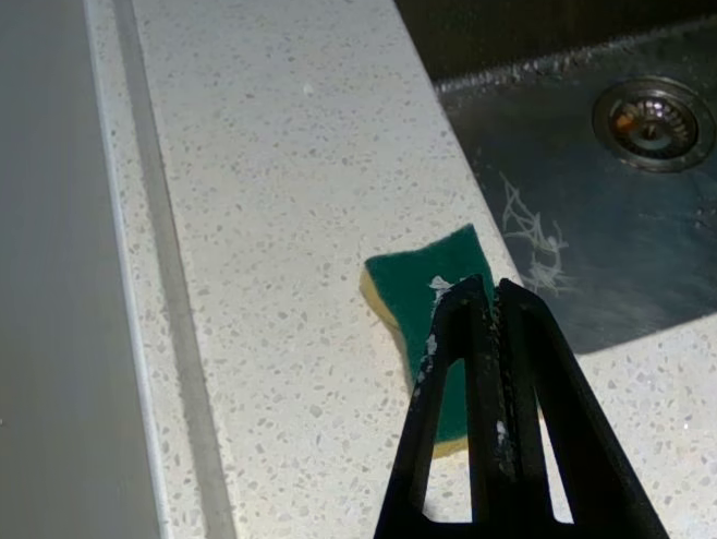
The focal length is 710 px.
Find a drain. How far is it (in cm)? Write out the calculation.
Position in the image: (654, 124)
Endpoints: (593, 124), (714, 124)
Size in pixels = 714 - 593 = 121 px
Actual size ~ 11.1 cm
Depth = focal length * actual size / size in pixels = 710 * 11.1 / 121 = 65.1 cm
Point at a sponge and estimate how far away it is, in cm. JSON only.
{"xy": [408, 277], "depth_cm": 31.0}
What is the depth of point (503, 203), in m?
0.623
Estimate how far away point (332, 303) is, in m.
0.327
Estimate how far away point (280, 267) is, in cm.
33.6
